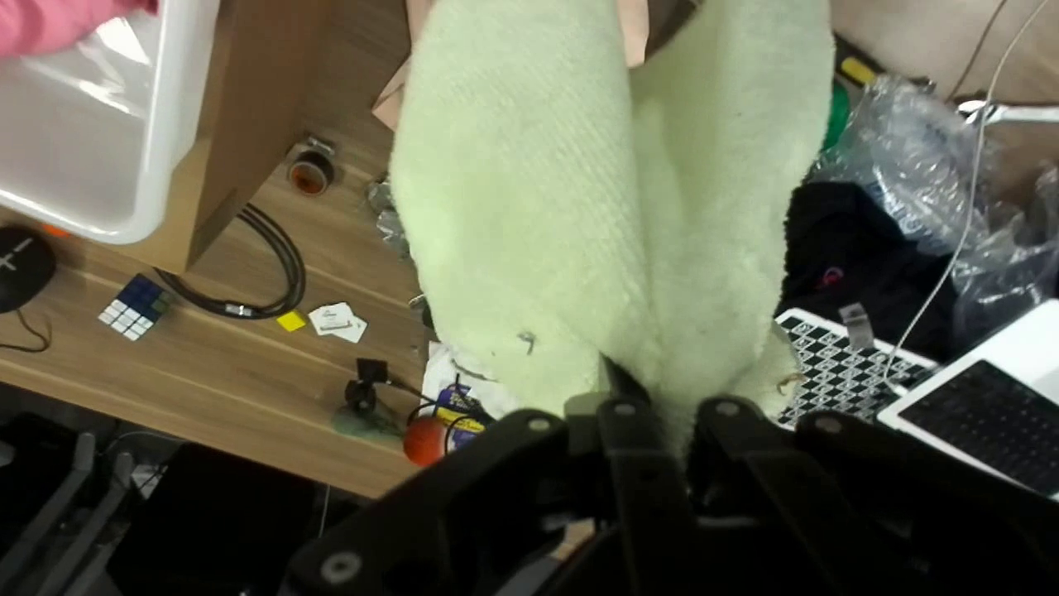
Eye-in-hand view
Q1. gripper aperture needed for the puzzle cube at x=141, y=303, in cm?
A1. 8.1 centimeters

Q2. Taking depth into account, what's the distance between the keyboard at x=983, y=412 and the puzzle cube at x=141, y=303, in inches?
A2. 42.5 inches

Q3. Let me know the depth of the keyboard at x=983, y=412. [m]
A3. 0.704 meters

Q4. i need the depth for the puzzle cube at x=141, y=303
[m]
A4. 0.841 meters

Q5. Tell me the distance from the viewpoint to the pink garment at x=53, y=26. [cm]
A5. 36.6 centimeters

